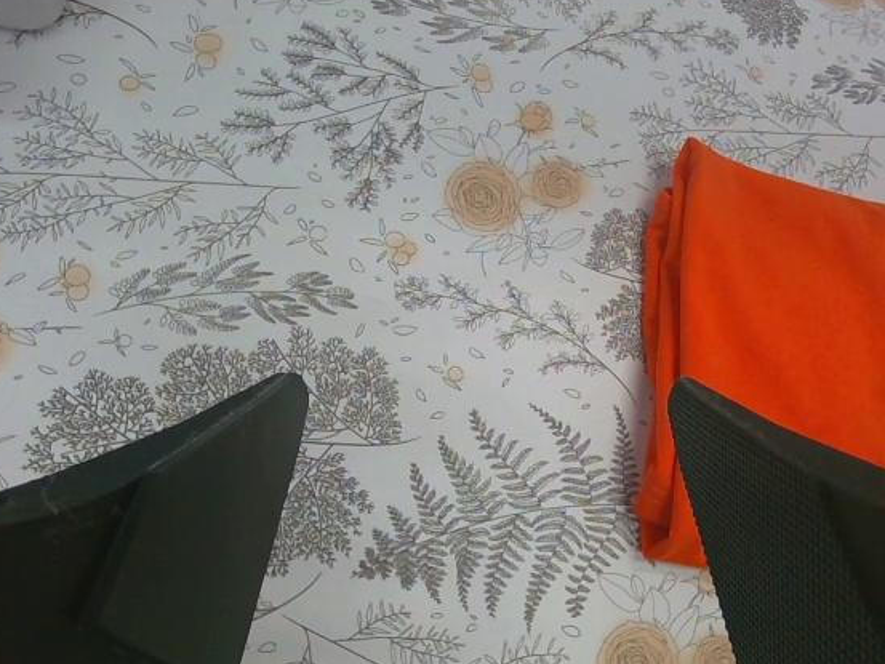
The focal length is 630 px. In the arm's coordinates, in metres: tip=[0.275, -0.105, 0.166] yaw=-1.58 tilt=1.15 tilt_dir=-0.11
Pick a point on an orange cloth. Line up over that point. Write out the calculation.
Orange cloth: pixel (850, 319)
Spot straight below the gripper: (413, 435)
Error right in the picture: about 0.219 m
Error up in the picture: about 0.062 m
Picture right, in the arm's axes = (cos(yaw), sin(yaw)) = (cos(-1.58), sin(-1.58)) = (-0.009, -1.000)
Picture up, in the arm's axes = (-sin(yaw), cos(yaw)) = (1.000, -0.009)
Move = error right * picture right + error up * picture up = 0.219 * (-0.009, -1.000) + 0.062 * (1.000, -0.009) = (0.060, -0.220) m
Target = tip + move = (0.275, -0.105) + (0.060, -0.220) = (0.335, -0.325) m
Distance to move = sqrt(0.060^2 + (-0.220)^2) = 0.228 m
Lined up before moving (within 0.02 m)? 0.228 >= 0.02, so no
